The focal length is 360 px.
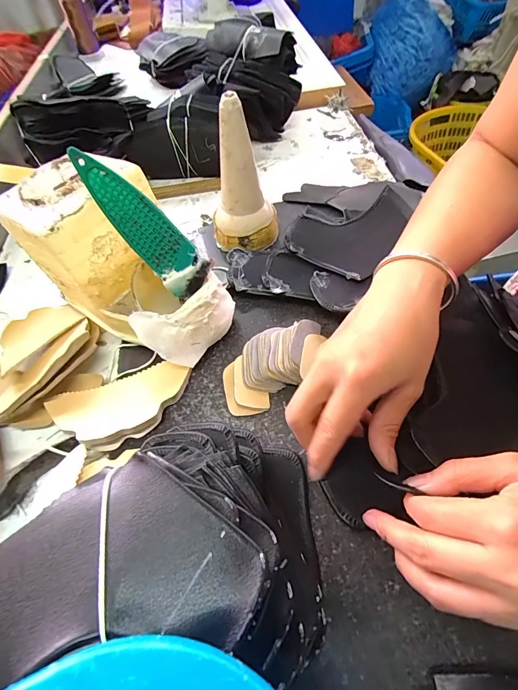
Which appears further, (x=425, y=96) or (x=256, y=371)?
(x=425, y=96)

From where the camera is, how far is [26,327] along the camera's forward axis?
0.367 metres

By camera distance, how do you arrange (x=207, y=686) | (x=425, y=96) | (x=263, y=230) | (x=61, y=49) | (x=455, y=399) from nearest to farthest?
(x=207, y=686) < (x=455, y=399) < (x=263, y=230) < (x=61, y=49) < (x=425, y=96)

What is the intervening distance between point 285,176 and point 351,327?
1.245ft

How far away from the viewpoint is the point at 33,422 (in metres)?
0.318

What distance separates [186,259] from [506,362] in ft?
0.866

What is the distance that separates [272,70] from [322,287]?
392mm

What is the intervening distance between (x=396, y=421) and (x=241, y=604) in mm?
141

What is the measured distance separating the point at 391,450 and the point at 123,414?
199 mm

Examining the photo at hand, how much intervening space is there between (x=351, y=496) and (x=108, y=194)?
28.2 centimetres

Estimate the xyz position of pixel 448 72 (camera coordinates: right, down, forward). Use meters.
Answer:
(0.919, -1.324, 1.746)

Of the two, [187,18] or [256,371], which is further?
[187,18]

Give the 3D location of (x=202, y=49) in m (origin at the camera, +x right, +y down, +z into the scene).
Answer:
(-0.103, -0.538, 0.654)

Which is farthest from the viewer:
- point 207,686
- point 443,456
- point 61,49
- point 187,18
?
point 187,18

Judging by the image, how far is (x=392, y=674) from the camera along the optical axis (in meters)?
0.194

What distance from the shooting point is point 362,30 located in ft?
6.075

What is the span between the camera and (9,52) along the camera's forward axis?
4.898 ft

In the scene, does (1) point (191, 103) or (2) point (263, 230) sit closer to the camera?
(2) point (263, 230)

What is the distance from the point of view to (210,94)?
49.7cm

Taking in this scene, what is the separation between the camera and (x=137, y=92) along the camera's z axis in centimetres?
73.5

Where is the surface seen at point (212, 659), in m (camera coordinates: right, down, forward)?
(-0.011, 0.076, 0.087)

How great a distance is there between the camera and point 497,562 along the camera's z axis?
0.538ft

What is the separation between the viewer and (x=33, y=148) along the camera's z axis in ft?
1.541
